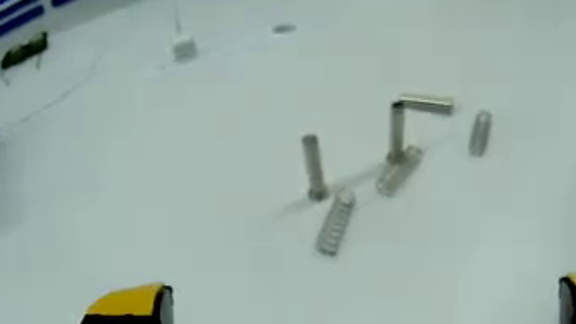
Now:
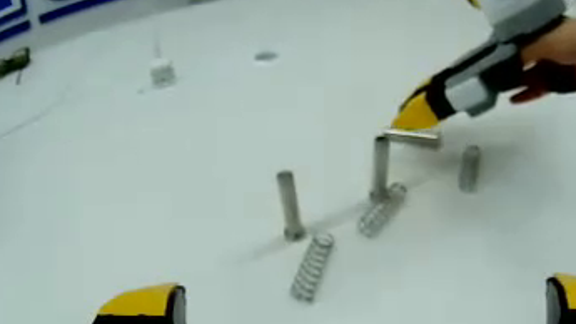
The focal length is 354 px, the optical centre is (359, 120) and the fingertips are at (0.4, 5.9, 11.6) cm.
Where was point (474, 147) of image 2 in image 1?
[486, 113]
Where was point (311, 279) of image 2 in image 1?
[334, 235]
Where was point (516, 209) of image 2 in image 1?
[526, 173]
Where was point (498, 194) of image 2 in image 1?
[509, 159]
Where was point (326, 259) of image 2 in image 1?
[348, 217]
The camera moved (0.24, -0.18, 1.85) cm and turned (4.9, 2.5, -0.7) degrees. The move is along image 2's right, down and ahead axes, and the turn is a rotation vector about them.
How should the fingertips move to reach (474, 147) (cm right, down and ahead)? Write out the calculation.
Match in image 1: (486, 113)
Lens distortion: small
Without the rotation = (486, 113) rotated by (-4.9, -2.5, 0.7) degrees = (469, 145)
Disparity in x = 469 - 474 = -5 px, too small to triangulate
Depth: about 32.9 cm
Right of the camera: about 11.1 cm
Down from the camera: about 2.6 cm
From the fingertips = (right, down, depth) - fingertips = (11.1, 2.6, 32.9) - (0.4, 5.9, 11.6) = (10.7, -3.3, 21.3) cm
Would the fingertips close on that exact spot? no
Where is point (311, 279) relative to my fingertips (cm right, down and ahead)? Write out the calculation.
Match in image 1: (334, 235)
Lens distortion: too large to triangulate
Depth: about 21.4 cm
Right of the camera: about -3.2 cm
Down from the camera: about 10.4 cm
From the fingertips = (right, down, depth) - fingertips = (-3.2, 10.4, 21.4) - (0.4, 5.9, 11.6) = (-3.6, 4.5, 9.8) cm
Would the fingertips close on that exact spot? no
